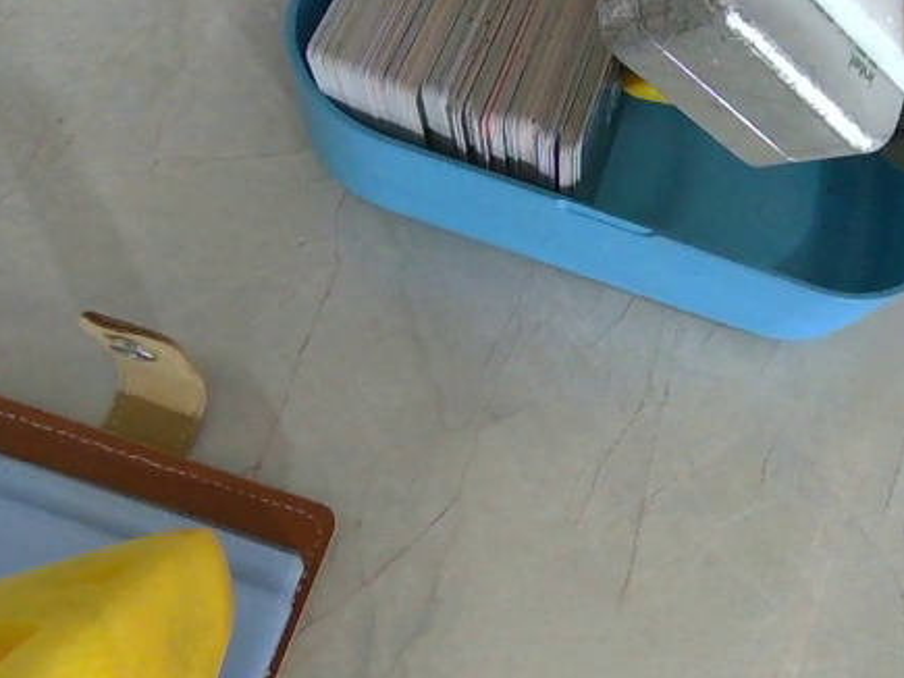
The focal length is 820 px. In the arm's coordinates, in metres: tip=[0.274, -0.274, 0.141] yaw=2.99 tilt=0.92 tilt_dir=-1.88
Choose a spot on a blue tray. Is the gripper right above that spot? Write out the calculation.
Blue tray: at (745, 308)
Going straight down, the gripper lands at: (469, 621)
Error right in the picture ≈ 0.070 m
Error up in the picture ≈ 0.078 m
Picture right, in the arm's axes = (cos(yaw), sin(yaw)) = (cos(2.99), sin(2.99)) = (-0.989, 0.151)
Picture up, in the arm's axes = (-sin(yaw), cos(yaw)) = (-0.151, -0.989)
Move = error right × picture right + error up × picture up = 0.070 × (-0.989, 0.151) + 0.078 × (-0.151, -0.989) = (-0.081, -0.067) m
Goal = tip + move = (0.274, -0.274) + (-0.081, -0.067) = (0.193, -0.341) m
Length of the move = √((-0.081)² + (-0.067)²) = 0.105 m
Lined up (within 0.02 m)? 0.105 ≥ 0.02, so no
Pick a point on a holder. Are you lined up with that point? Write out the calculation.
Holder: at (38, 491)
Going straight down, the gripper lands at: (469, 621)
Error right in the picture ≈ -0.101 m
Error up in the picture ≈ 0.026 m
Picture right, in the arm's axes = (cos(yaw), sin(yaw)) = (cos(2.99), sin(2.99)) = (-0.989, 0.151)
Picture up, in the arm's axes = (-sin(yaw), cos(yaw)) = (-0.151, -0.989)
Move = error right × picture right + error up × picture up = -0.101 × (-0.989, 0.151) + 0.026 × (-0.151, -0.989) = (0.096, -0.041) m
Goal = tip + move = (0.274, -0.274) + (0.096, -0.041) = (0.370, -0.315) m
Length of the move = √(0.096² + (-0.041)²) = 0.104 m
Lined up (within 0.02 m)? 0.104 ≥ 0.02, so no
